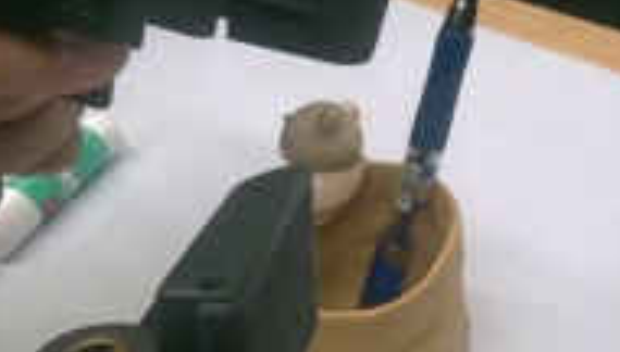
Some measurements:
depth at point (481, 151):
0.384 m
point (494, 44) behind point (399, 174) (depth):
0.249 m
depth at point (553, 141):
0.384 m
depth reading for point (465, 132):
0.403 m
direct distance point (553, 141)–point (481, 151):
0.042 m
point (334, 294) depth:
0.270 m
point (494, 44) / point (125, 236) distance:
0.285 m
